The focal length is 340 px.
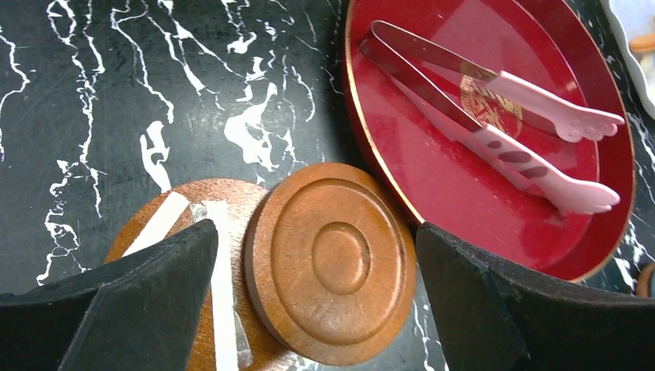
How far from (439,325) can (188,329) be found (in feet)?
0.30

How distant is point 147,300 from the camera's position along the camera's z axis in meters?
0.09

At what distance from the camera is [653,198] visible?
1.164 ft

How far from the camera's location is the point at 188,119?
0.624ft

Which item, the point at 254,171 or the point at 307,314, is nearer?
the point at 307,314

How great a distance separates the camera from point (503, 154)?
255 millimetres

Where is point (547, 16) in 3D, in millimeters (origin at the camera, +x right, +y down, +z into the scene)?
(231, -176, 337)

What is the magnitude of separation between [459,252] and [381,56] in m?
0.18

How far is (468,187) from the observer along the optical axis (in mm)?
256

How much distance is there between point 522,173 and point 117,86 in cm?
28.8

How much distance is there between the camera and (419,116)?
25.6 centimetres

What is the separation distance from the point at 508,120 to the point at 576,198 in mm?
82

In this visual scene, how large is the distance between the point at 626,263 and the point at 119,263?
1.343 feet

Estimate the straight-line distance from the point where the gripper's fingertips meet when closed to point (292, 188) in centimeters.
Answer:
3.5

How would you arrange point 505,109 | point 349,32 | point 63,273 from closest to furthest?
point 63,273 → point 349,32 → point 505,109

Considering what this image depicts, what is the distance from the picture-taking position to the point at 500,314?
0.08 metres

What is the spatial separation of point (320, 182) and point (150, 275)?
0.11 metres

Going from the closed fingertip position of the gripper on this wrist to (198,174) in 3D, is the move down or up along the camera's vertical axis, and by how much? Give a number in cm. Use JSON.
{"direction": "up", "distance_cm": 2.6}

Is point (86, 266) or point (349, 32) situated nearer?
point (86, 266)

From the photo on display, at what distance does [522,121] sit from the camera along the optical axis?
296mm

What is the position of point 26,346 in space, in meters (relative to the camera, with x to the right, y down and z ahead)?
(-0.049, 0.026, 0.055)

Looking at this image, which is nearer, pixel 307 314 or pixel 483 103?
pixel 307 314

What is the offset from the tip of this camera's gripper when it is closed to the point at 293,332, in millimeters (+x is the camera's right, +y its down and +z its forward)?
(-11, 50, 8)

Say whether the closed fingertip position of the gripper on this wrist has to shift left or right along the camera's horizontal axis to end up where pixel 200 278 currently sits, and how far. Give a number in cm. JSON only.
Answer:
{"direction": "left", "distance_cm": 4.5}

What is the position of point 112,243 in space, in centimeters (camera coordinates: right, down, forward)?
(-10.2, 2.7, 16.2)

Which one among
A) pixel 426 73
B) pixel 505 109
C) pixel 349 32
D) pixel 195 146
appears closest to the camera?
pixel 195 146

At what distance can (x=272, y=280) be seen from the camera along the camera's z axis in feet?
0.52
